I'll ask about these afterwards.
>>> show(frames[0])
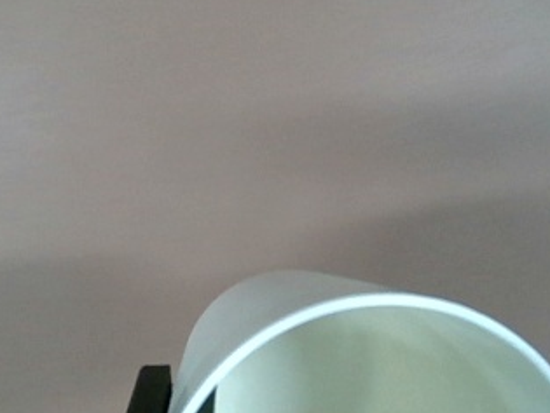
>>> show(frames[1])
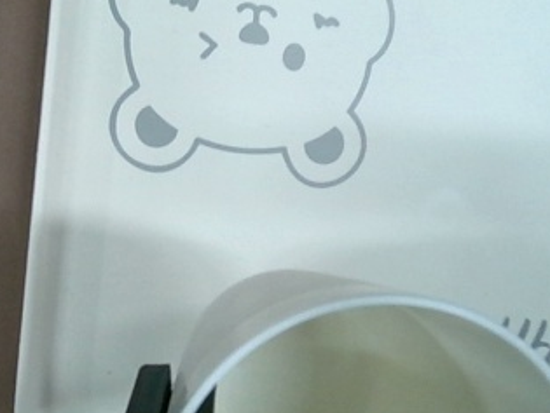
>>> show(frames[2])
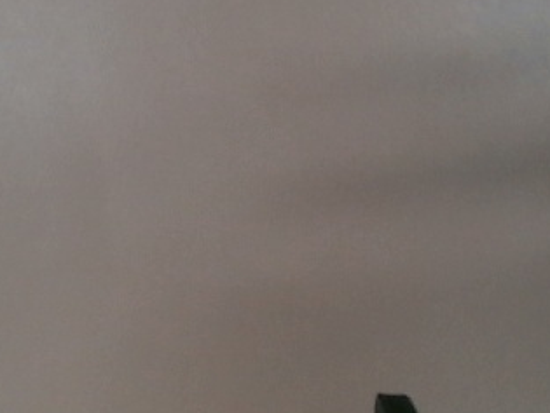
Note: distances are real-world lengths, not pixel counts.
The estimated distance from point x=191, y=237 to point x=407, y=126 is 199 mm.
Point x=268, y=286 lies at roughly 575 mm from the camera.
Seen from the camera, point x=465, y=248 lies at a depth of 585 mm.
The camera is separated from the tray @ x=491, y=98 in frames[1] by 263 mm.
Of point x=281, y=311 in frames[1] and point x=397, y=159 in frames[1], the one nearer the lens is point x=281, y=311 in frames[1].
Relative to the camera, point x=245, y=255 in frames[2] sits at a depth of 567 mm.
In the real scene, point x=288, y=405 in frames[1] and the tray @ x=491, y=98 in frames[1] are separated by 137 mm, point to point.
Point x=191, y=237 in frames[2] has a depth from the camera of 560 mm.
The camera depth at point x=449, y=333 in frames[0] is 173 mm.
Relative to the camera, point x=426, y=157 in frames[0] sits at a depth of 310 mm.
